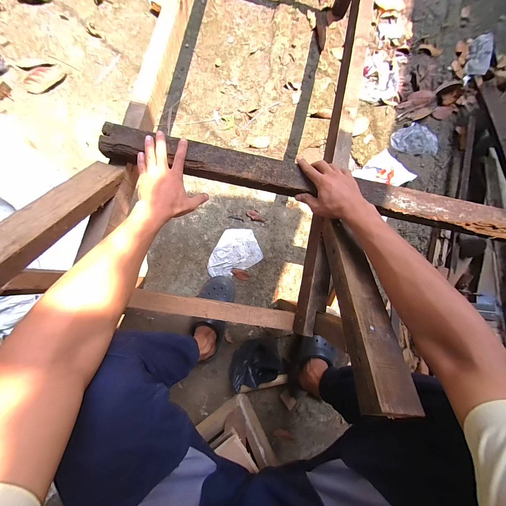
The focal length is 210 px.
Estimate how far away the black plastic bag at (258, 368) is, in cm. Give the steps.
Endpoints: (253, 338), (253, 389)
Real size: about 16.7 cm
Size in pixels = 389 - 338 = 51 px
Depth = focal length * real size / size in pixels = 210 * 16.7 / 51 = 68.8 cm
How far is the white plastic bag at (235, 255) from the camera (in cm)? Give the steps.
Endpoints: (209, 257), (263, 257)
Real size: about 19.4 cm
Size in pixels = 263 - 209 = 54 px
Depth = focal length * real size / size in pixels = 210 * 19.4 / 54 = 75.4 cm
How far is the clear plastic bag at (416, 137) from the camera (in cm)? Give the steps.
Endpoints: (389, 139), (437, 139)
Real size: about 20.8 cm
Size in pixels = 437 - 389 = 48 px
Depth = focal length * real size / size in pixels = 210 * 20.8 / 48 = 91.0 cm
